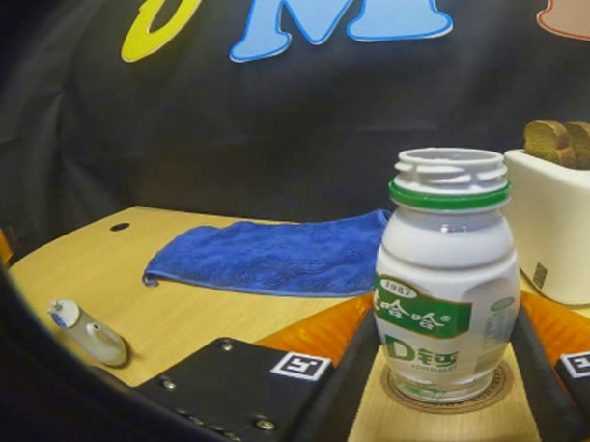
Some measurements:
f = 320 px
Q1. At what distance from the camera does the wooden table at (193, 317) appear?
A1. 32.5 cm

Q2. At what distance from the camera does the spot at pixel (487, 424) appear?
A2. 13.4 cm

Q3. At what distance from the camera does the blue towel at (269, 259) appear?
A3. 37.8 cm

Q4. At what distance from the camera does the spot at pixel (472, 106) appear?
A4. 36.5 cm

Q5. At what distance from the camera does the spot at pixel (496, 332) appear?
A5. 9.8 cm

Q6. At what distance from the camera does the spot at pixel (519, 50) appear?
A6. 30.3 cm

